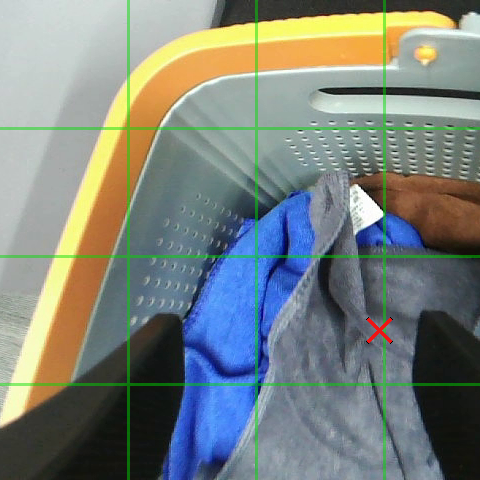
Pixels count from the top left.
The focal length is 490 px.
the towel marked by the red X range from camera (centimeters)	24
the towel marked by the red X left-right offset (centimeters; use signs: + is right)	4
